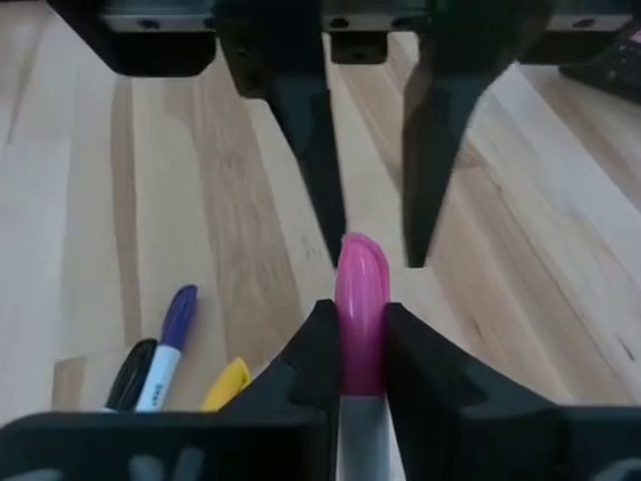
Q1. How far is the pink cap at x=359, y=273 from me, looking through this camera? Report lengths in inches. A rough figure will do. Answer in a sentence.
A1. The camera sees the pink cap at x=359, y=273 at a depth of 4 inches.

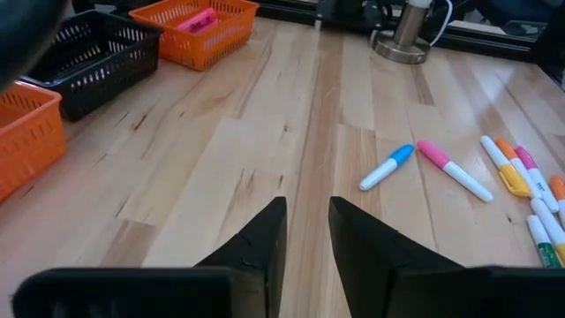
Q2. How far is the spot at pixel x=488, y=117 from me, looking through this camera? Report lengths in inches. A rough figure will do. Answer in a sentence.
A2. The camera sees the spot at pixel x=488, y=117 at a depth of 15 inches.

